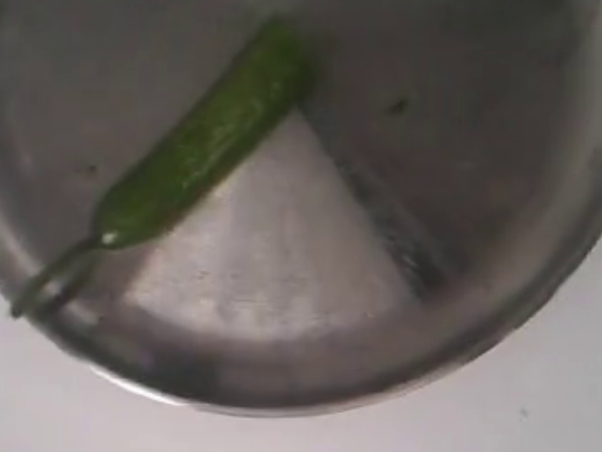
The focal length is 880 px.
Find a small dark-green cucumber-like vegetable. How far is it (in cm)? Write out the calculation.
Position in the image: (271, 78)
Edge pixels: (142, 162), (190, 207)
Apparent span = sqrt((190 - 142)**2 + (207 - 162)**2) = 66 px
Physical span ~ 2.4 cm
Depth = focal length * physical span / apparent span = 880 * 2.4 / 66 = 32.0 cm
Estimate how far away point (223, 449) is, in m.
0.340
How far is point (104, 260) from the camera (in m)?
0.337
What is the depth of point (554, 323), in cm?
31.4
